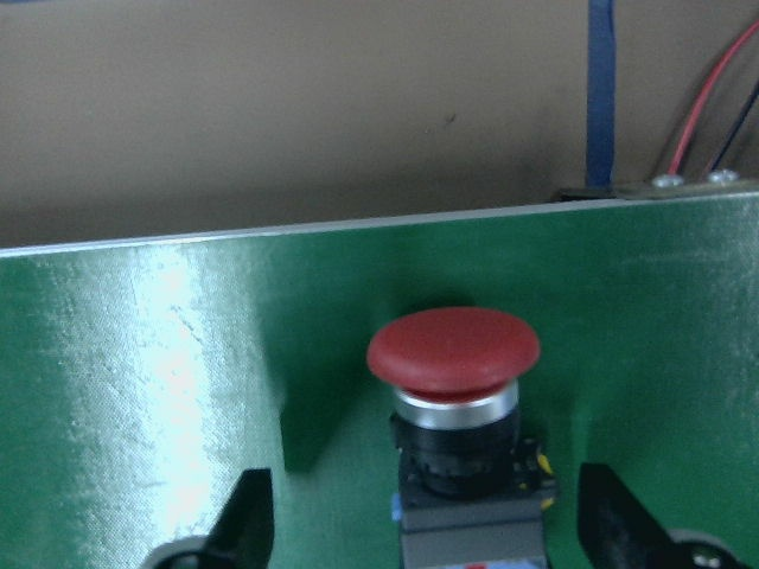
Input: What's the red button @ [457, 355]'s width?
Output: 2.4 centimetres
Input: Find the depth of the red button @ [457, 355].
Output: 12.7 centimetres
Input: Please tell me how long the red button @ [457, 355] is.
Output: 4.1 centimetres
